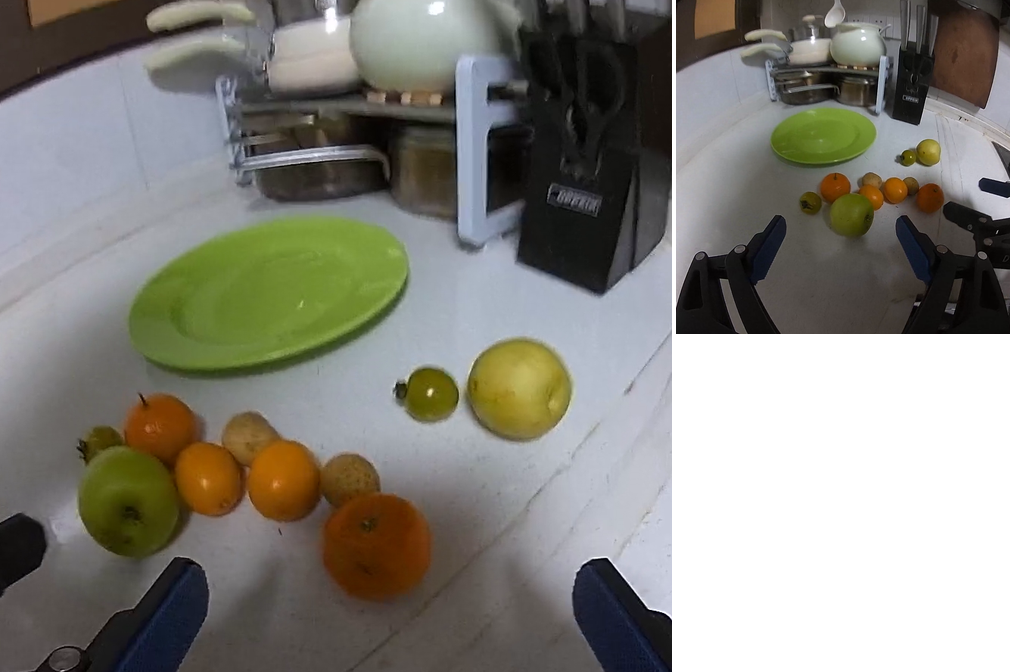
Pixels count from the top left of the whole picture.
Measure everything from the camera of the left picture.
Prompt: I'd like the distance from the camera to the spot at <270, 272>. Report lengths in cm.
Response: 39.9

Prompt: What's nearer the camera in this picture, the yellow fruit @ <520, 389> or the big orange @ <376, 545>?
Response: big orange

Prompt: Is the spot at <92, 142> at less than 110 centimetres from the camera? Answer yes or no.
Response: yes

Prompt: The spot at <634, 331> and the spot at <231, 69>: which of them is farther from the lens?
Response: spot at <231, 69>

Prompt: Please determine whether the spot at <577, 289> is closer to the camera than the spot at <357, 491>. Answer yes or no.
Response: no

